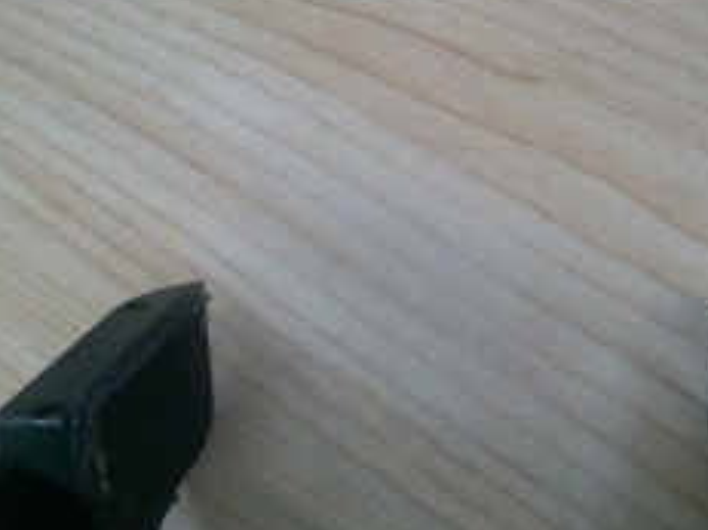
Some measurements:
how far is the spot at (390, 133) from the spot at (225, 231) in real life
Report lengths in meters. Round it. about 0.04 meters
Guess how far the spot at (654, 154) is from the lens. Report lengths in meters. Round it. about 0.13 meters
How far is the spot at (360, 415) located from the spot at (654, 154)? Report lengths in meters. Round it. about 0.08 meters
Along the viewing direction, how far away is the spot at (124, 197)? Report lengths in meters. Round it. about 0.13 meters
